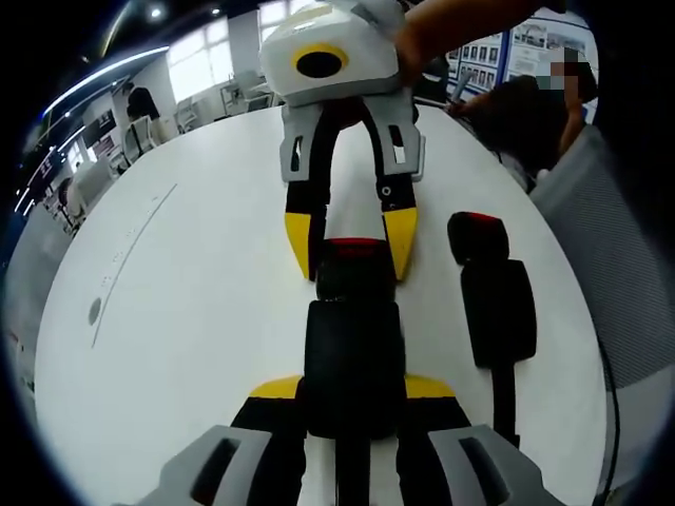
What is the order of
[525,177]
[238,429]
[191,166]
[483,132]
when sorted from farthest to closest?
[483,132] → [525,177] → [191,166] → [238,429]

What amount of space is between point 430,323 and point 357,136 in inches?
12.40

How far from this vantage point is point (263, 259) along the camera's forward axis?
0.582 ft

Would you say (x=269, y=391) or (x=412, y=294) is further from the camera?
(x=412, y=294)

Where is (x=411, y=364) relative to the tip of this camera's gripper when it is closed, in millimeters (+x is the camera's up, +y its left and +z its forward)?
(-1, -37, 12)

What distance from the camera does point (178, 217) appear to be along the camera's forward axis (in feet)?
0.73

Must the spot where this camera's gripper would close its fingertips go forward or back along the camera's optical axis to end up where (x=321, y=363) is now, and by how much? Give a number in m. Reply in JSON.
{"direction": "back", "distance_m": 0.019}

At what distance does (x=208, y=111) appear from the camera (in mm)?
2521

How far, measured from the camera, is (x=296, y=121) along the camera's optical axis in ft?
0.43

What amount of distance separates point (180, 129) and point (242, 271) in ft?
12.64

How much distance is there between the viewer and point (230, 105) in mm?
2602

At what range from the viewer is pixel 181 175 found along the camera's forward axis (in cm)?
29.8

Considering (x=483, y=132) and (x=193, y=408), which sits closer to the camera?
(x=193, y=408)

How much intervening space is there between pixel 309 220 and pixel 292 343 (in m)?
0.08

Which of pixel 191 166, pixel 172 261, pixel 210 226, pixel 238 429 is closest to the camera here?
pixel 238 429

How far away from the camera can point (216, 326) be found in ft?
0.47

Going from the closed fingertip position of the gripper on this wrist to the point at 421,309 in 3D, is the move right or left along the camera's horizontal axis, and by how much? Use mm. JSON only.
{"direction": "right", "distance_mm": 48}

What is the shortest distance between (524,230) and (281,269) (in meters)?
0.26

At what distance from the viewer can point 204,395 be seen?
0.368 ft

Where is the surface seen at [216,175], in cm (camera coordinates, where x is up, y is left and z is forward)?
(14.3, 19.9, 27.4)

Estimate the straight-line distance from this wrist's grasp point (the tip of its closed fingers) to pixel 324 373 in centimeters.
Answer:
2.8

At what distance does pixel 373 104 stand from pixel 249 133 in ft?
1.28

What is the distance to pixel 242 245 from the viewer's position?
18.8cm

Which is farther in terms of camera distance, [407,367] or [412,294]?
[412,294]

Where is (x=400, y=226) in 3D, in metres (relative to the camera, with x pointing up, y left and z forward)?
(0.027, -0.032, 0.133)

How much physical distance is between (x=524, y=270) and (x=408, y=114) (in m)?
0.14

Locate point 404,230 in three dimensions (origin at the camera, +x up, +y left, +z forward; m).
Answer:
(0.024, -0.035, 0.133)
